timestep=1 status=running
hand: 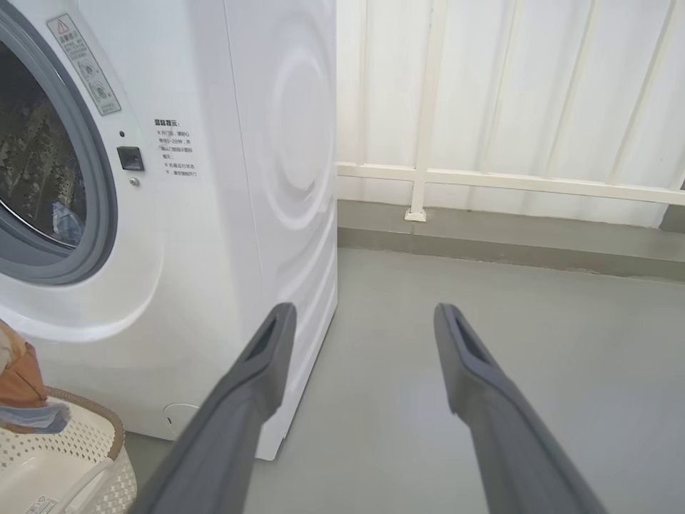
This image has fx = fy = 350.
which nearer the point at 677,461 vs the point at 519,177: point at 677,461
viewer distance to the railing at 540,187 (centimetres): 100
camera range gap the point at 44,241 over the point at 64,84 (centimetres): 19
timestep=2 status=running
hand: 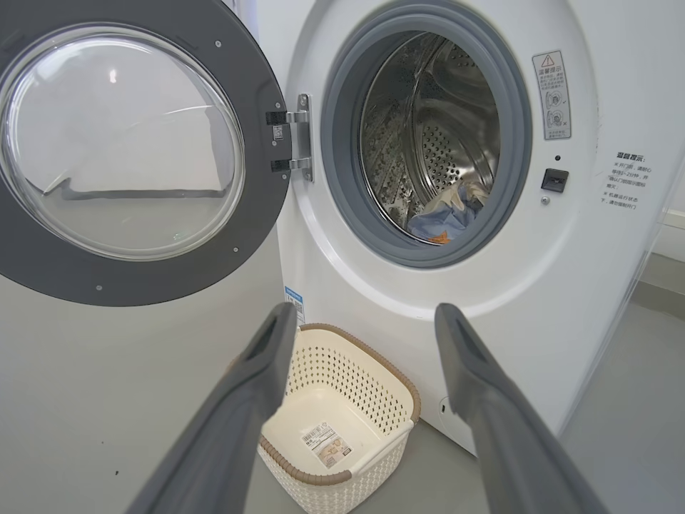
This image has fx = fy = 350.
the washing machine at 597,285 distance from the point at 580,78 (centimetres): 19
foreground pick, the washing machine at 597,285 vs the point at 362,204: washing machine at 597,285
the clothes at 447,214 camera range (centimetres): 59
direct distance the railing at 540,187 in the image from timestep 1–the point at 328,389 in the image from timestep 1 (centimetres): 83
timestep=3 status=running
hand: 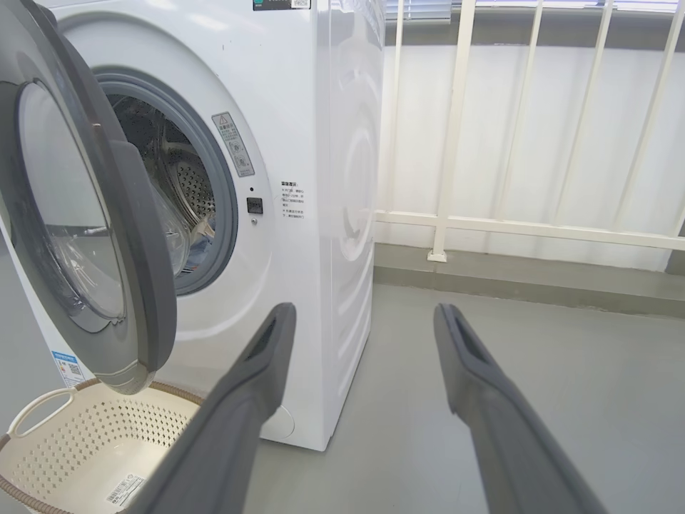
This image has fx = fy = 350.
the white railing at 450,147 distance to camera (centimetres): 113
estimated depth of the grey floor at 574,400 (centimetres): 73
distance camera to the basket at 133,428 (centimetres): 63
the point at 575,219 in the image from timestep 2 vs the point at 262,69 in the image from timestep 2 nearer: point at 575,219 in the image from timestep 2
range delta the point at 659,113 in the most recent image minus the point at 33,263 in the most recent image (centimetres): 44
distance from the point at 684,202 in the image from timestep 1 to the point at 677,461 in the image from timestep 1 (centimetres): 79
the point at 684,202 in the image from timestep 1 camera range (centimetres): 94
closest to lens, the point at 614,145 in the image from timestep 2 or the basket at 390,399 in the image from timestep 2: point at 614,145 in the image from timestep 2
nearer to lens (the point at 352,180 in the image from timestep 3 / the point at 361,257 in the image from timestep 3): point at 352,180 in the image from timestep 3
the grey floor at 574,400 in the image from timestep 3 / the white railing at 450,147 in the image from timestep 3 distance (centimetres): 79
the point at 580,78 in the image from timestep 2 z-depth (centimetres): 29
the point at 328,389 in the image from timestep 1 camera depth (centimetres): 64
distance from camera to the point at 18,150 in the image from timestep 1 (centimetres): 51
